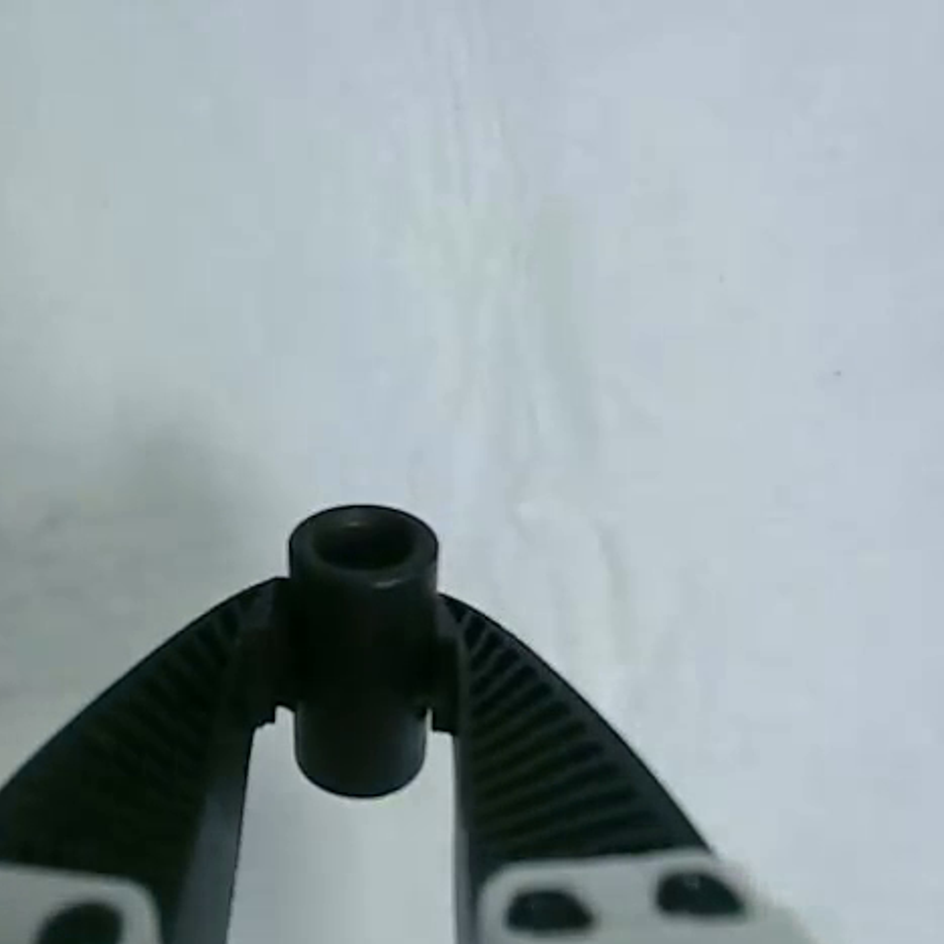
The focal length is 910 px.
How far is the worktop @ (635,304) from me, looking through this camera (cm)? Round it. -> 18 cm
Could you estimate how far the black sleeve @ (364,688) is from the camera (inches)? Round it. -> 5 in
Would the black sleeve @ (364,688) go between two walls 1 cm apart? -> no
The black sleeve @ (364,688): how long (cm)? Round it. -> 4 cm
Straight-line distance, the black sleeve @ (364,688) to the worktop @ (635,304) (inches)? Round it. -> 4 in
